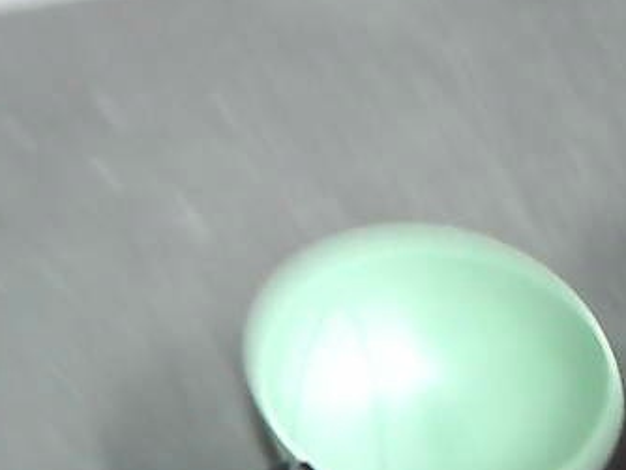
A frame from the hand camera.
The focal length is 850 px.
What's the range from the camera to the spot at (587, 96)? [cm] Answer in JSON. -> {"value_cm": 66.8}
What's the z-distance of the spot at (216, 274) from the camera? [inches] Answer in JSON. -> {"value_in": 20.4}
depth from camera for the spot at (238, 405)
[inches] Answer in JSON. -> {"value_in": 17.2}
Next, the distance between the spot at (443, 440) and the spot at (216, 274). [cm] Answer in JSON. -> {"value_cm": 18.1}
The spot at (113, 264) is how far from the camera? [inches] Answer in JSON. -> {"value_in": 20.7}
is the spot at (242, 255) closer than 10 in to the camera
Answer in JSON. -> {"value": false}
